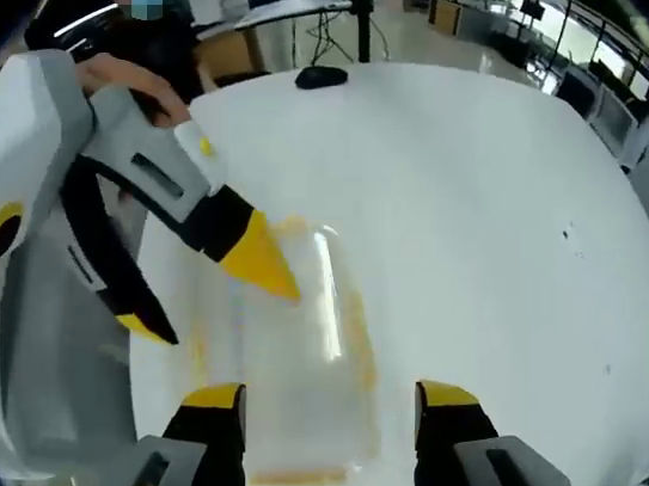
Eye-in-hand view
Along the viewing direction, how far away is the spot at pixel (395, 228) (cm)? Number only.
25.9

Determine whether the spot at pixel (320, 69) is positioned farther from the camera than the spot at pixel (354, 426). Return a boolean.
true

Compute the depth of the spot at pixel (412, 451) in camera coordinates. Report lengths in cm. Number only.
15.3

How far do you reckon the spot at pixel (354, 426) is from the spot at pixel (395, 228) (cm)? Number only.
19.8

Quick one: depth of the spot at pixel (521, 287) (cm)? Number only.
21.5

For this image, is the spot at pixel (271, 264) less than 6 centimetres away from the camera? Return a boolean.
false

